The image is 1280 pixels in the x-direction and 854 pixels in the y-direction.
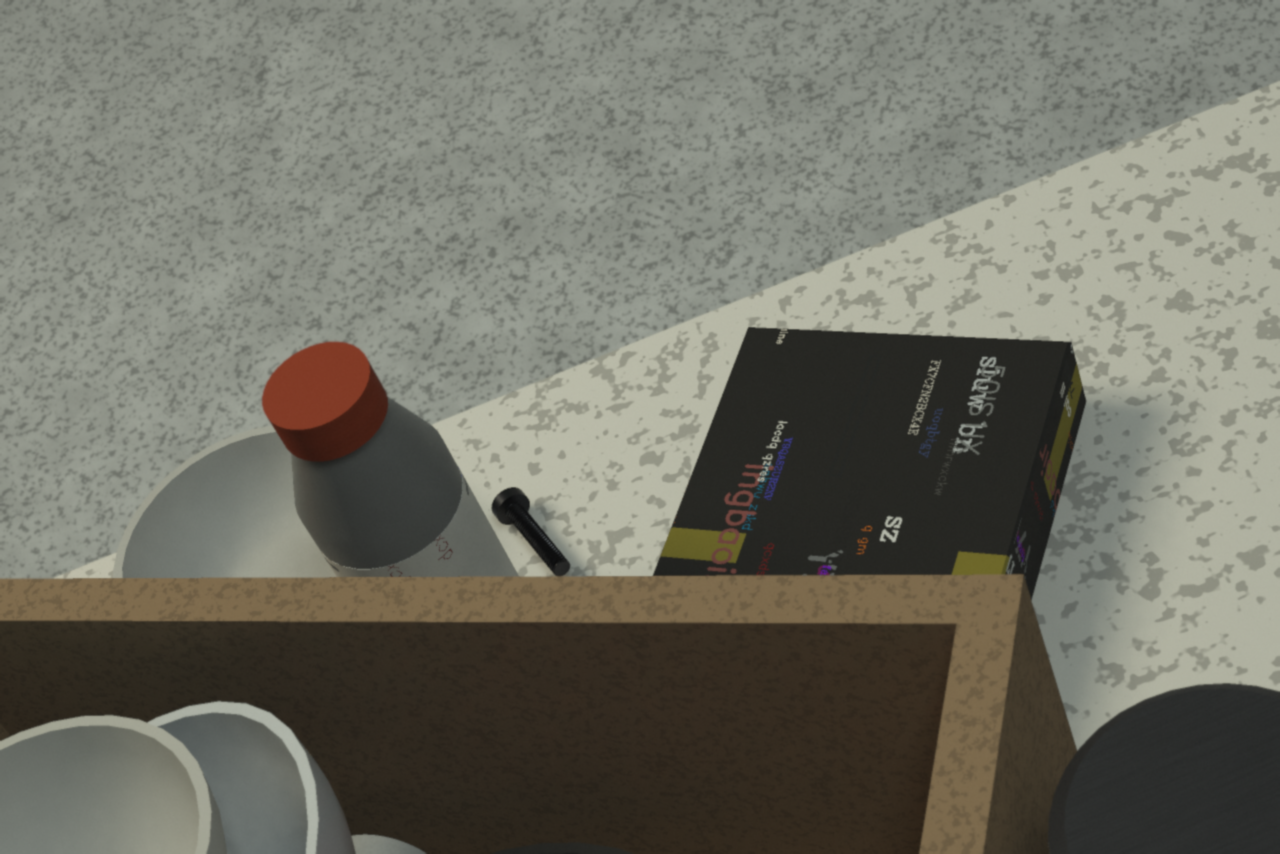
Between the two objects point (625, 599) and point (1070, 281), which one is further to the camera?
point (1070, 281)

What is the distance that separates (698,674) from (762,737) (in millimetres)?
28

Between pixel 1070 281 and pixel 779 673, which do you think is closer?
pixel 779 673

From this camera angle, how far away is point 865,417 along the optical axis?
702mm

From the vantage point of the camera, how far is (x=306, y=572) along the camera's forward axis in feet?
2.50

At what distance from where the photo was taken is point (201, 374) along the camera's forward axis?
204.1cm

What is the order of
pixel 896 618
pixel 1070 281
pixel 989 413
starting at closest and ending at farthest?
1. pixel 896 618
2. pixel 989 413
3. pixel 1070 281

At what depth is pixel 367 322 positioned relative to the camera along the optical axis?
6.631 ft

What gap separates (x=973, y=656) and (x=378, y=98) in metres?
1.75

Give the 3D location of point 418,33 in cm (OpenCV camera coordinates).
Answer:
(-20.4, -36.2, 225.8)

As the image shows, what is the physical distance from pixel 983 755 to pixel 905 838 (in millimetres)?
107

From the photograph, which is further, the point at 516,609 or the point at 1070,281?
the point at 1070,281

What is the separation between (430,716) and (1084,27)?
1496mm

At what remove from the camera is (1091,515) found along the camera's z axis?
2.266 ft

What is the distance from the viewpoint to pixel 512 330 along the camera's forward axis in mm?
1963

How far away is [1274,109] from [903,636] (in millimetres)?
309

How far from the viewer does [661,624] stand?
0.56 meters

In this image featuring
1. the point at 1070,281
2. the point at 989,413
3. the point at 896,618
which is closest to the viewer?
the point at 896,618

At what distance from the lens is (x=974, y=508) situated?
669 mm

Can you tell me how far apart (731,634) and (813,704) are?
0.100 ft

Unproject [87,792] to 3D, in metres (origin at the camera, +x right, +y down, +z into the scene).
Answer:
(-0.137, 0.091, 0.610)

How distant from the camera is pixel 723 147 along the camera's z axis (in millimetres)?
2030

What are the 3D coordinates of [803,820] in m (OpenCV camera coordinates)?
(0.041, 0.098, 0.612)
